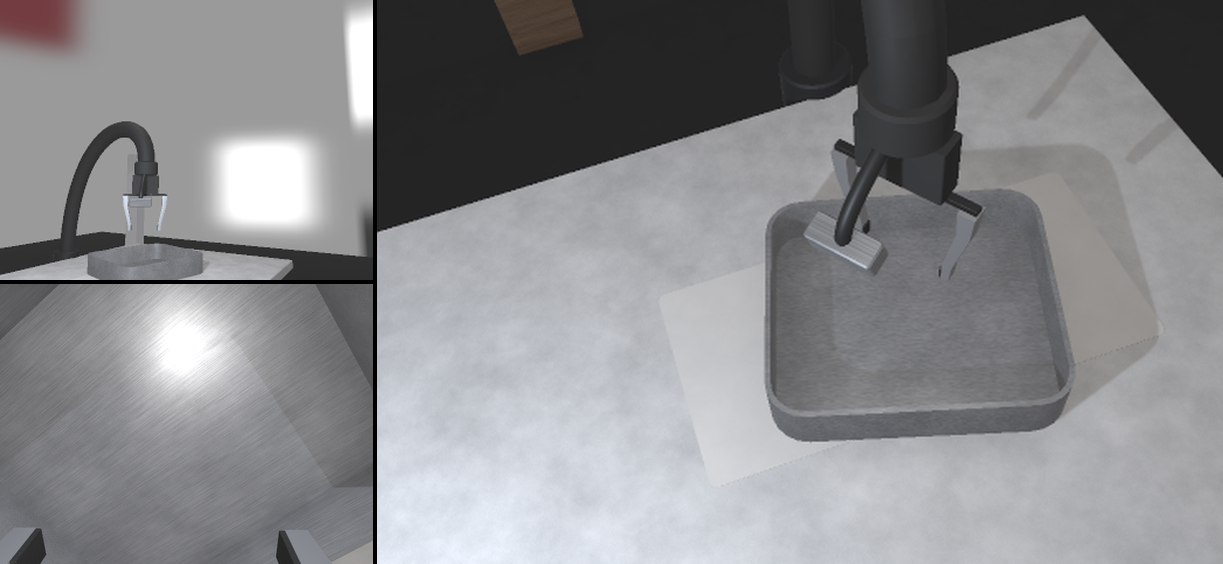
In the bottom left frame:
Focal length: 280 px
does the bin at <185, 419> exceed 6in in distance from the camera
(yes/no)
Yes.
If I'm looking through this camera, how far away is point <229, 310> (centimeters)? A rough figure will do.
About 18cm.
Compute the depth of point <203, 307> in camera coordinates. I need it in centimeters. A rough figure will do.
About 18cm from the camera.
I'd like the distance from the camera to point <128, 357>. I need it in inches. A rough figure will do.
7in from the camera.
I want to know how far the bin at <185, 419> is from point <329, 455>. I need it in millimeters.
Looks like 112mm.
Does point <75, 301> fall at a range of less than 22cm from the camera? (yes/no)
Yes.
